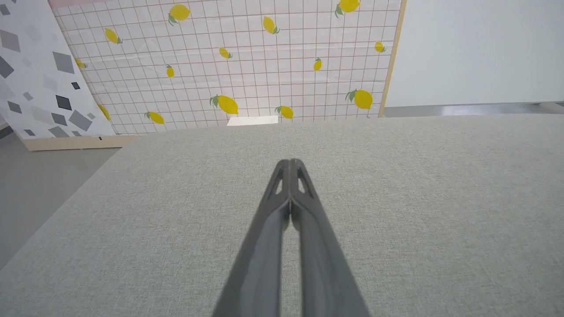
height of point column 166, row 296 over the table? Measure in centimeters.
0.0 centimetres
